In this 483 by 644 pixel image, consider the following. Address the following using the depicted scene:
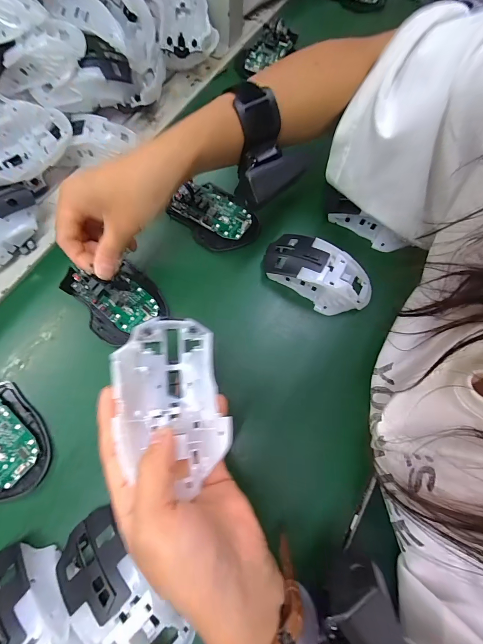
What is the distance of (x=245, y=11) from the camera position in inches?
19.23

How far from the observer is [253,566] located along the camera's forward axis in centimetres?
16.1

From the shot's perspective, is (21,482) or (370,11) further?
(370,11)

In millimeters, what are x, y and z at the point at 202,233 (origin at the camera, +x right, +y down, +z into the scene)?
(-44, -100, 344)

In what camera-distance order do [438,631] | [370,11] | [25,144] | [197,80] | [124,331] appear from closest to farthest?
[438,631], [124,331], [25,144], [197,80], [370,11]

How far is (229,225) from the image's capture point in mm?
342

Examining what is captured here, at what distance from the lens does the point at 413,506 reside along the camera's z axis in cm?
19.6

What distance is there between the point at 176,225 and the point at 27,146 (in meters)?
0.19

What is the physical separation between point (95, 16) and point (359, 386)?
0.50 meters

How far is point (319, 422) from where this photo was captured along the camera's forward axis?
31.0 centimetres

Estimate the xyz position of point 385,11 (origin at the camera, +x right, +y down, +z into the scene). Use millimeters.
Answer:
(249, -536, 524)

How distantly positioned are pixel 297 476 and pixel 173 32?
56.3cm

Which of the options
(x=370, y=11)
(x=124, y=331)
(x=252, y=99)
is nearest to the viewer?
(x=252, y=99)

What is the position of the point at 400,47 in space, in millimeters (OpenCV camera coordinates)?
(127, -220, 243)

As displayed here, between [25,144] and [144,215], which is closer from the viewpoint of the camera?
[144,215]

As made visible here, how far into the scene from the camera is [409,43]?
0.24 metres

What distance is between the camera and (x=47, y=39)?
308mm

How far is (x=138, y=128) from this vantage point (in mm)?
400

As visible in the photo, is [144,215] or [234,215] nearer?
[144,215]

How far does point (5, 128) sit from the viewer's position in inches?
12.90

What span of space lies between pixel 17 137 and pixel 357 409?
1.549 ft

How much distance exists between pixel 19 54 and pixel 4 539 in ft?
1.49

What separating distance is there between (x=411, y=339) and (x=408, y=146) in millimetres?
153
